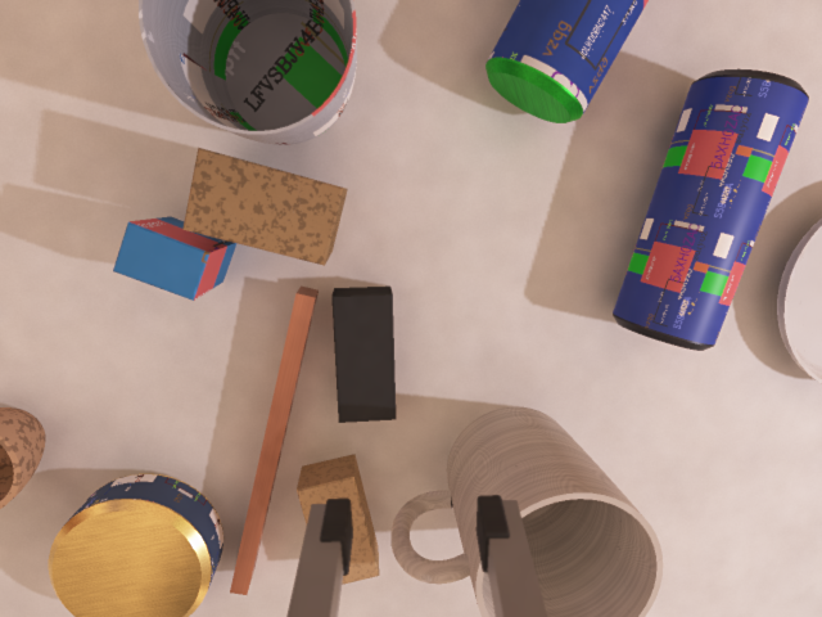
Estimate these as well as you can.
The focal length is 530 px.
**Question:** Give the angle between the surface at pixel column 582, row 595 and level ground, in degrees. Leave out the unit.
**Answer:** 89

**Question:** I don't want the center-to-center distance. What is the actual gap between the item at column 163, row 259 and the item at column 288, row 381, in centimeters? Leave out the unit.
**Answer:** 4.0

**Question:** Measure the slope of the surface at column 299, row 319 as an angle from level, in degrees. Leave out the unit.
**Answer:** 0

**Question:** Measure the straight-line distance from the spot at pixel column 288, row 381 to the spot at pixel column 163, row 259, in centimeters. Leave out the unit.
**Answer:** 9.0

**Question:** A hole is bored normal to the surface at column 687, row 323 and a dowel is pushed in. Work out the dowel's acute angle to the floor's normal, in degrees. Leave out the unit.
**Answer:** 10

